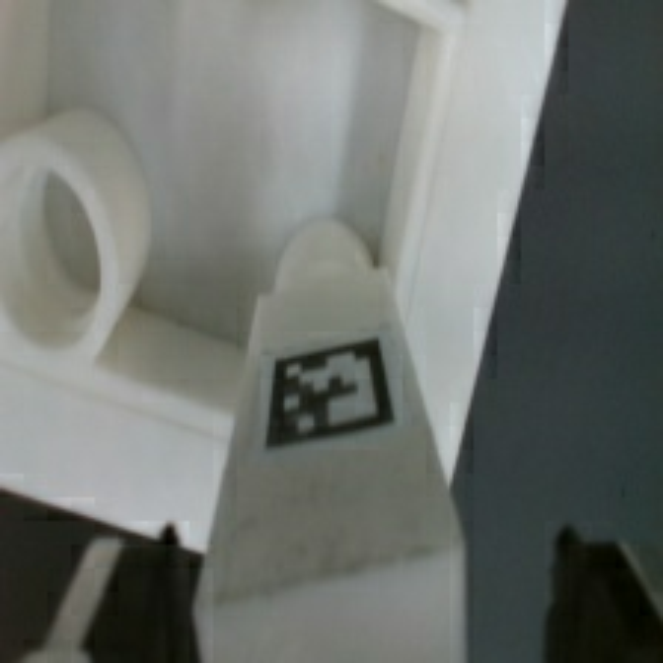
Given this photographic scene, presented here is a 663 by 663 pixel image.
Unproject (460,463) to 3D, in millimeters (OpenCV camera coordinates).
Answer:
(43, 26, 161)

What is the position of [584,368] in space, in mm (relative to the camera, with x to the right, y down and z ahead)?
(82, 8, 156)

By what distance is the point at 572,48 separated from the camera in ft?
0.440

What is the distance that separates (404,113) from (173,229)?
0.069 metres

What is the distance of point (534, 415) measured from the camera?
6.24 inches

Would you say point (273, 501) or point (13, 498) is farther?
point (13, 498)

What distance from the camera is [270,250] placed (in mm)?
139

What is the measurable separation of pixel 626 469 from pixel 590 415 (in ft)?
0.065

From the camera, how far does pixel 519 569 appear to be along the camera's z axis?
0.171 meters

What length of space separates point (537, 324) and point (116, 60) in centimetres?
13.3

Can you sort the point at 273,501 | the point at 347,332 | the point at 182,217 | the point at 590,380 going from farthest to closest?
1. the point at 590,380
2. the point at 182,217
3. the point at 347,332
4. the point at 273,501

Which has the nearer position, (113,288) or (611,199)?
(113,288)

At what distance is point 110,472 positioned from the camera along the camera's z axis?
0.121 meters

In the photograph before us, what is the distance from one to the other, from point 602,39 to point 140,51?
5.08 inches

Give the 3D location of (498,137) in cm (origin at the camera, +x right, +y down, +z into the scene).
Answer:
(3.8, -2.5, 10.9)

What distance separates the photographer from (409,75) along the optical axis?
13.1 centimetres

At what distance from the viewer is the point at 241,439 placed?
0.075 metres

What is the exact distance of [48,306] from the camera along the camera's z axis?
4.86 inches

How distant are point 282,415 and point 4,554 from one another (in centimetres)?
13.5

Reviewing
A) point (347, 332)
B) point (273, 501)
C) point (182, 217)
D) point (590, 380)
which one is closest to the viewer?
point (273, 501)

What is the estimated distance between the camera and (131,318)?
136 millimetres

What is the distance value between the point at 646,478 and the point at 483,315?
0.093m

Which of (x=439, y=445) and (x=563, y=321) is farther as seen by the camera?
(x=563, y=321)
